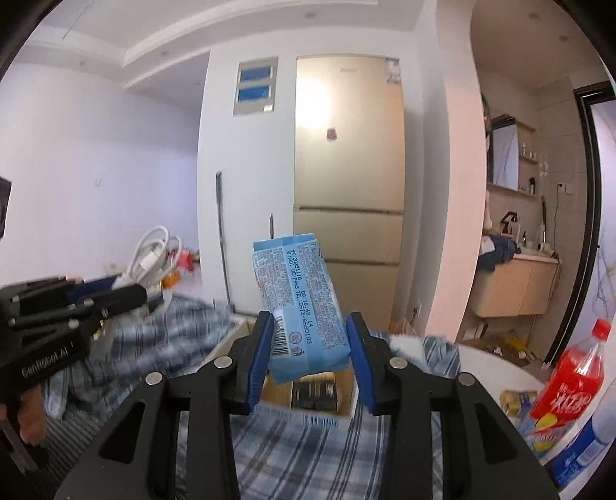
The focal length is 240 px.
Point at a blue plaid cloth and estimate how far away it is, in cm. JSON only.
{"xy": [300, 454], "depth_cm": 22.2}
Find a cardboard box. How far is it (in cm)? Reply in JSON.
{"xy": [308, 389], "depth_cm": 29.6}
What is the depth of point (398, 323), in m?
1.45
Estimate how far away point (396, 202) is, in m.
1.01
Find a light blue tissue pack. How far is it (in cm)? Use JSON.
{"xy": [298, 296], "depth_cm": 11.7}
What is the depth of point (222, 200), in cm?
170.2
